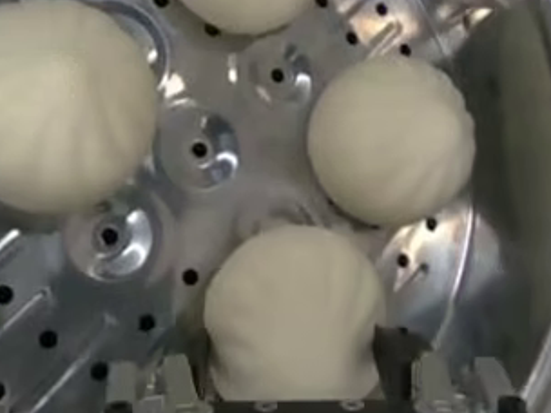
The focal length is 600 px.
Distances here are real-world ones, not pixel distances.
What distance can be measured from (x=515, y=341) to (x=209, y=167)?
14.2cm

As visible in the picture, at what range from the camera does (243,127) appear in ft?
0.858

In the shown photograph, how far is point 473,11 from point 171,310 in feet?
0.619

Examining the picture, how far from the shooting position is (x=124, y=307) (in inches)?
9.17

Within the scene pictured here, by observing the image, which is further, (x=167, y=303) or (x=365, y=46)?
(x=365, y=46)

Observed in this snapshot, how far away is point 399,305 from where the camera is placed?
10.92 inches

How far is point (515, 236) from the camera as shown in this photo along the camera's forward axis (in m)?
0.258

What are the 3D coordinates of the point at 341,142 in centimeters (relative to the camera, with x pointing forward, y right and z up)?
(24.0, 2.6, 2.6)

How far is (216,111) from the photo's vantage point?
25.7 centimetres

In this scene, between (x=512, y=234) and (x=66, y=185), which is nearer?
(x=66, y=185)

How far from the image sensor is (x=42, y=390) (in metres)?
0.217

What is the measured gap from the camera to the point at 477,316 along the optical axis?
10.62 inches

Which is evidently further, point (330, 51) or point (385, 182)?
point (330, 51)

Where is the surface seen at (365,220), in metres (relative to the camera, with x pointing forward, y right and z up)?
(0.254, 0.038, -0.006)

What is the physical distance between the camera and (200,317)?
23.9 cm

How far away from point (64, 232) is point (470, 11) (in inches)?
7.96

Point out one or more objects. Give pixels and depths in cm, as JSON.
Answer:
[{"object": "perforated steel tray", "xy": [118, 238], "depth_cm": 23.5}]

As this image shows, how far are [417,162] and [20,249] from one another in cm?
15.4
